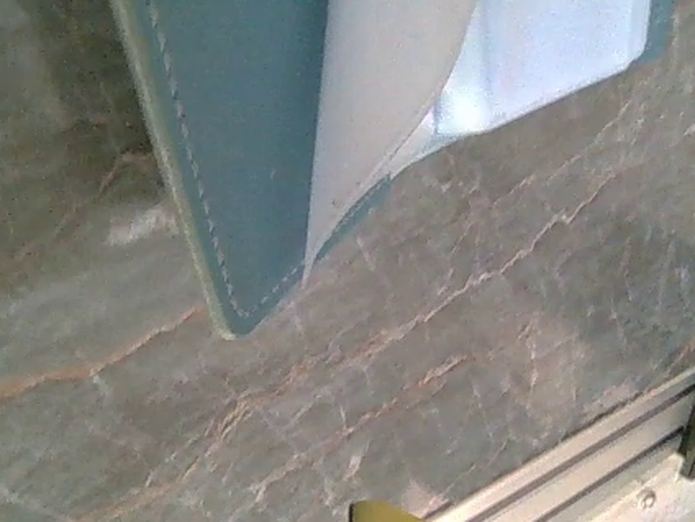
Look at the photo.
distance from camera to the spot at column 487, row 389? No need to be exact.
218 millimetres

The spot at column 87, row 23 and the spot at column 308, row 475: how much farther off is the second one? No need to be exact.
76 millimetres

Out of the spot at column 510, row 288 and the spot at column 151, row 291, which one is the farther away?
the spot at column 510, row 288

